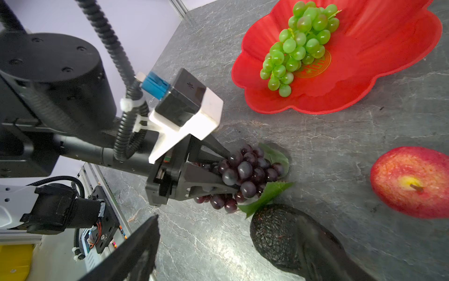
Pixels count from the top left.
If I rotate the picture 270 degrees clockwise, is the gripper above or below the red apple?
Below.

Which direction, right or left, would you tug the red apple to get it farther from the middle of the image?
Right.

